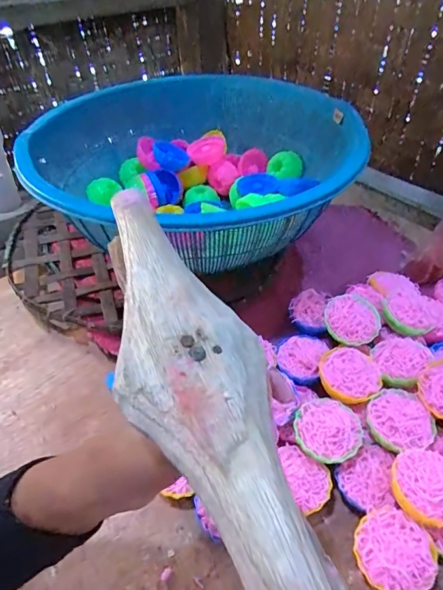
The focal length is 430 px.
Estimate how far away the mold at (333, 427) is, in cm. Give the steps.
Opposite edges: (294, 431), (363, 431)
Actual span ≈ 6.4 cm
Span in pixels = 363 - 294 = 69 px
Distance from the camera = focal length · actual span / span in pixels = 430 · 6.4 / 69 = 39.9 cm
